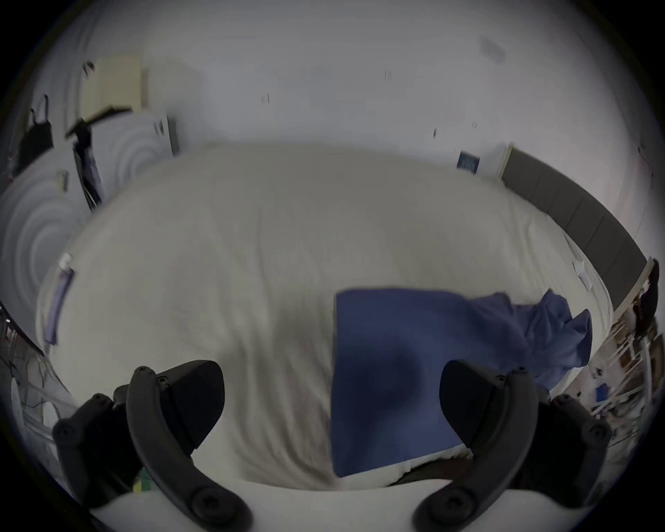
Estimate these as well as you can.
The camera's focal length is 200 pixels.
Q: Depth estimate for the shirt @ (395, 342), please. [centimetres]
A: 17.1
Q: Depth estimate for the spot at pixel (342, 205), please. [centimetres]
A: 34.2
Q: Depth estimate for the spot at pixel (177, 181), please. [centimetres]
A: 42.3
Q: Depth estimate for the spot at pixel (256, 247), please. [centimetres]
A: 24.8
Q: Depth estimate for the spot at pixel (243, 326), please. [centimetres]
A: 17.2
